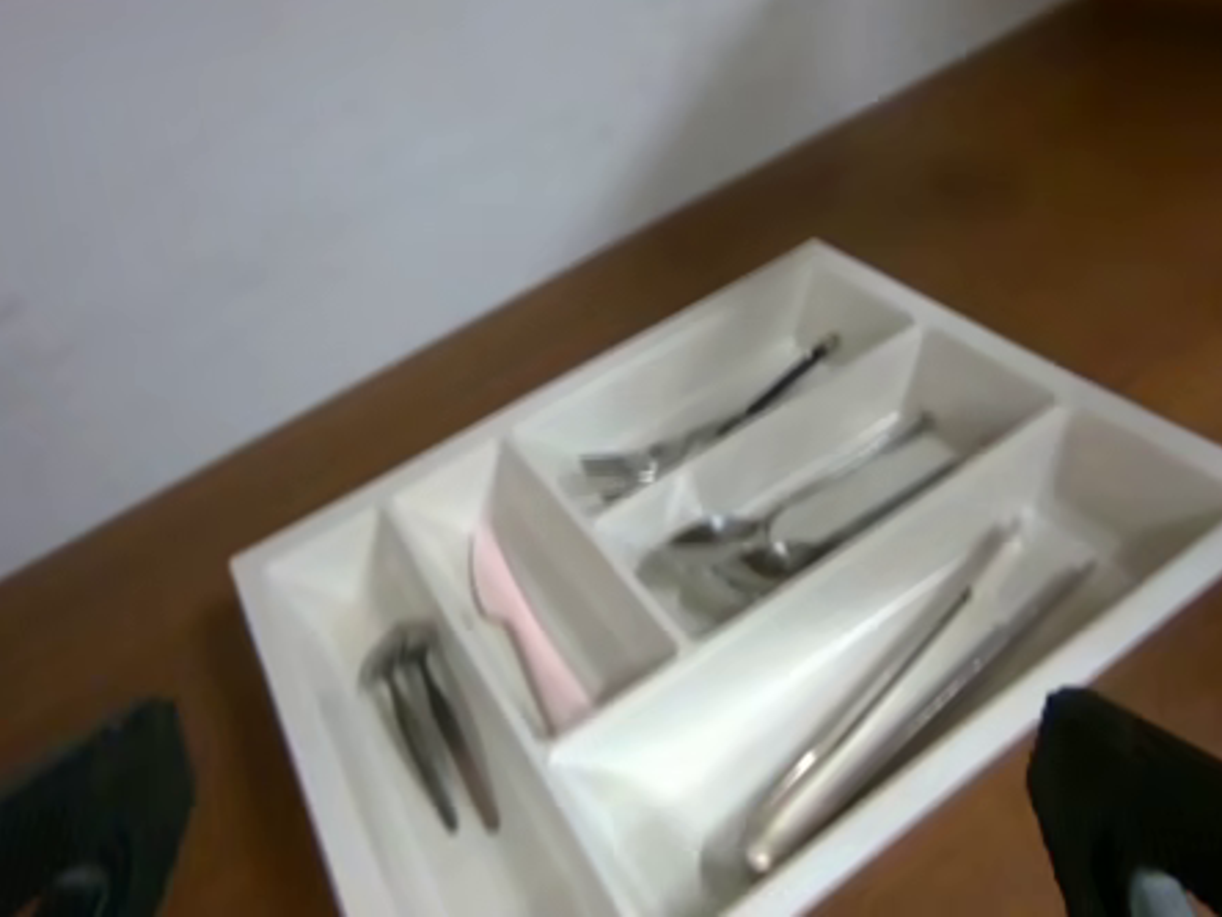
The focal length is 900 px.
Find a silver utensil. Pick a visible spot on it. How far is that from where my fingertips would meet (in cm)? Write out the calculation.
Where the fingertips would meet: pixel (608, 739), depth ≈ 9.5 cm
Silver utensil: pixel (438, 742), depth ≈ 44.2 cm
Ahead = object depth − fingertip depth = 44.2 − 9.5 = 34.7 cm
Right of the fingertips ≈ -8.7 cm
Down from the fingertips ≈ 12.4 cm
Distance = √(ahead² + right² + down²) = √(34.7² + (-8.7)² + 12.4²) = 37.9 cm
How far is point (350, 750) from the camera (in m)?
0.438
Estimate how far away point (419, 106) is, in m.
0.639
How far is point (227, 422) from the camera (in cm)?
66.6
